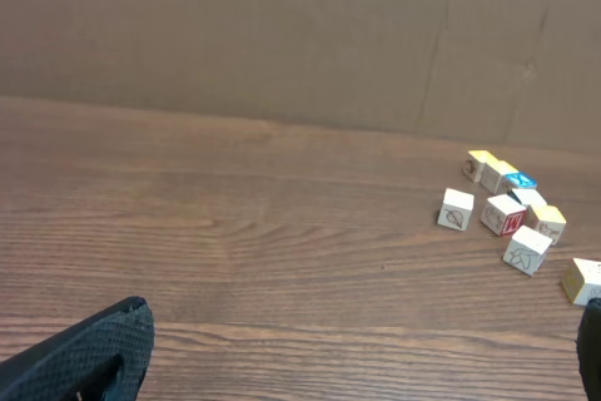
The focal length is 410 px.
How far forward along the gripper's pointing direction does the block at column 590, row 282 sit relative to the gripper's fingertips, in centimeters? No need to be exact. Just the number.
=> 20
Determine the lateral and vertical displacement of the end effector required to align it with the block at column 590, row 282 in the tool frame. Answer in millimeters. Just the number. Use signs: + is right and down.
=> [+195, +158]
